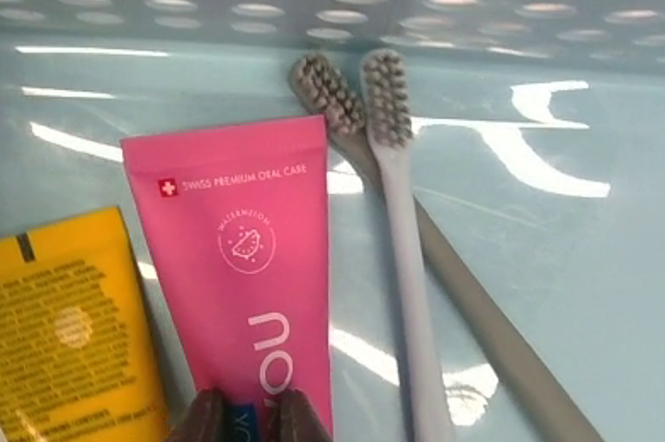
Question: From which side should air be blown at the blue basket at x=616, y=70 to move it toward the photo's middle, right or left? Answer in JSON.
Answer: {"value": "right"}

Question: If the robot was trying to centre the pink tube at x=232, y=198, did its aim overshoot to the left? Answer in JSON.
Answer: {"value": "no"}

